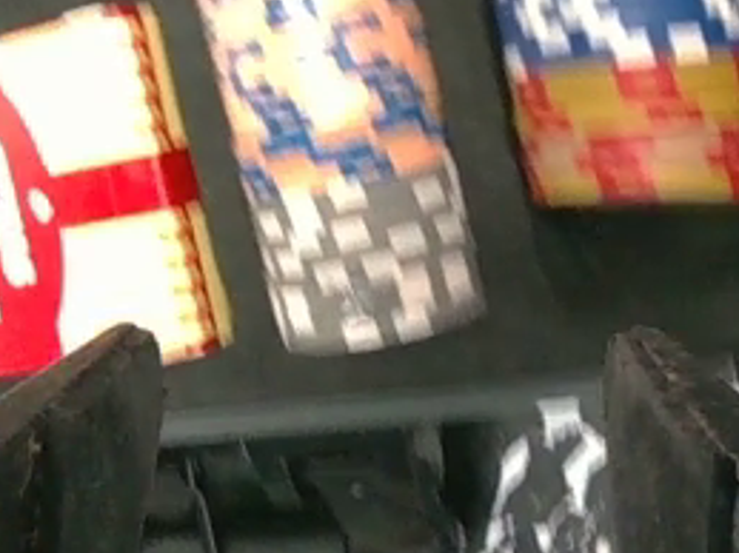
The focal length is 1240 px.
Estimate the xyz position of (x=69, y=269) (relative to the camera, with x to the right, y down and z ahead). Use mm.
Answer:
(-57, -2, 243)

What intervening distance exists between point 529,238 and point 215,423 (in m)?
0.075

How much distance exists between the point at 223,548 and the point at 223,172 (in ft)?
0.333

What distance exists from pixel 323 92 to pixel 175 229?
4.5cm

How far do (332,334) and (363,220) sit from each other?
0.068 feet

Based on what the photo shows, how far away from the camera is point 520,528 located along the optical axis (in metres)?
0.283

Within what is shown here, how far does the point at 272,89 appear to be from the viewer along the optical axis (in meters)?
0.205

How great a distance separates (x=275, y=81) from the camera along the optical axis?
0.205 m

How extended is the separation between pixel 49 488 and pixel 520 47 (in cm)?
11.0

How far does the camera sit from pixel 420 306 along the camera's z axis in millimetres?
209

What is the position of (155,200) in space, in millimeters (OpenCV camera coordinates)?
(-39, -14, 231)

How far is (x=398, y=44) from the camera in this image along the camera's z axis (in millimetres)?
204

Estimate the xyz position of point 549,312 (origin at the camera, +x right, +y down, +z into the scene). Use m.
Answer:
(0.031, 0.006, 0.212)

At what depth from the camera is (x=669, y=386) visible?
0.118 metres

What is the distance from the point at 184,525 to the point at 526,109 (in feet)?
0.483

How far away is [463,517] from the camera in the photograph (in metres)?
0.288

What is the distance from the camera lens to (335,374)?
23.3cm

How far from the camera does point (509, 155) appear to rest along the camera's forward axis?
20.8cm

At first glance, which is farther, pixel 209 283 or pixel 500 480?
pixel 500 480
